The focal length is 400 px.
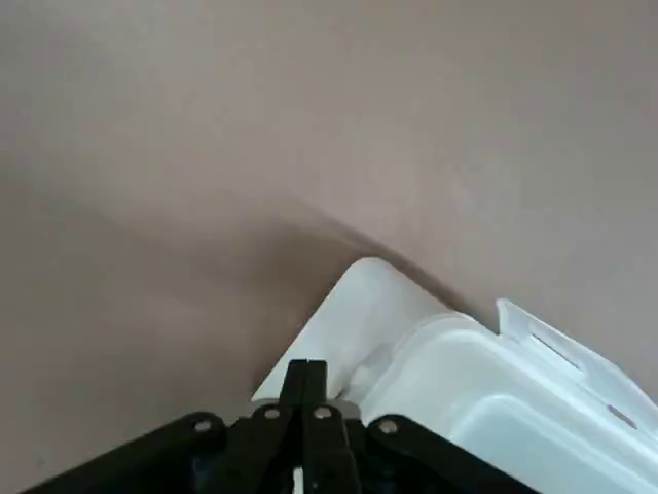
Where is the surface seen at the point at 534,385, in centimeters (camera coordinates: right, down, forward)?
(7.3, 4.8, 14.3)

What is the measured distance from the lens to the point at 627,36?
237 mm

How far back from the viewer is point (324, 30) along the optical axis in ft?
0.67

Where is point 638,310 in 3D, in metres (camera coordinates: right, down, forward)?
(0.235, 0.044, 0.301)

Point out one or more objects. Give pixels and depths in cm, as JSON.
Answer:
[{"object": "box", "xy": [504, 401], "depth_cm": 13.8}]

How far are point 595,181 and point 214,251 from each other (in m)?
0.25

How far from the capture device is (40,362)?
224 millimetres

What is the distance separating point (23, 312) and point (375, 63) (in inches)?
9.20

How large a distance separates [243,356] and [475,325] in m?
0.15

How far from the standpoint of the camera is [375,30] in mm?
209

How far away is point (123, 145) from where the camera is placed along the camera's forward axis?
201 mm

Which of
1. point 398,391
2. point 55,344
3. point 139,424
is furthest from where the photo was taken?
point 139,424

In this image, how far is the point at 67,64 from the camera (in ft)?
0.61

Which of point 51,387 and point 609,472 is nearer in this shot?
point 609,472

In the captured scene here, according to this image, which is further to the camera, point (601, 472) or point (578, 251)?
point (578, 251)

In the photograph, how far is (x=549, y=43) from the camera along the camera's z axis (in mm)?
229

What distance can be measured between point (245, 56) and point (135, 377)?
19.2 centimetres

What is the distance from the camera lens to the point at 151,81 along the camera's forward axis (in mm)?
196
